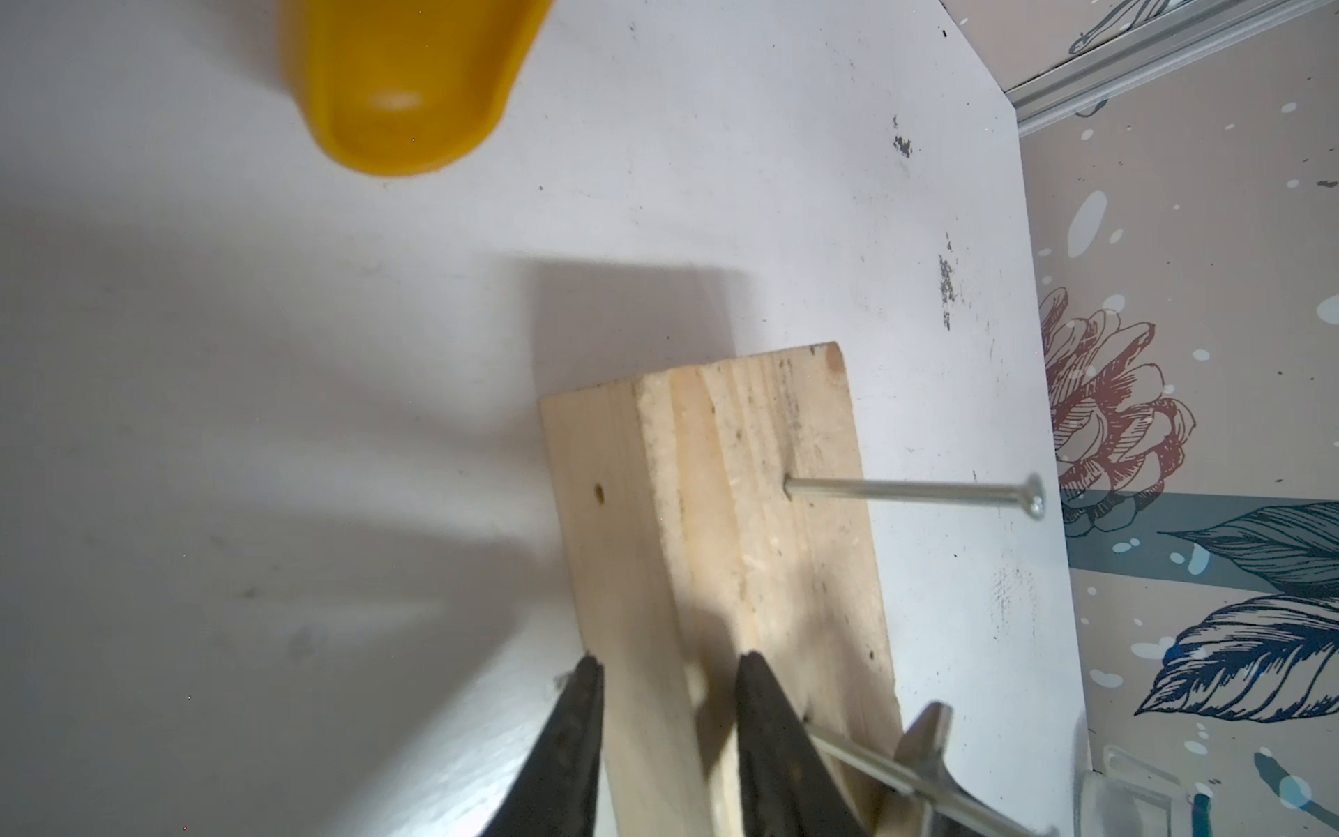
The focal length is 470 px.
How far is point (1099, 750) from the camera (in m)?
0.53
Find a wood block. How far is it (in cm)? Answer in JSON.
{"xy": [713, 568], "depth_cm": 9.6}
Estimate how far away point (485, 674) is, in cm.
10.1
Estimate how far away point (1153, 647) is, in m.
0.50
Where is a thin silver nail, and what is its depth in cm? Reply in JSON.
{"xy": [816, 486], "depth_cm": 11.3}
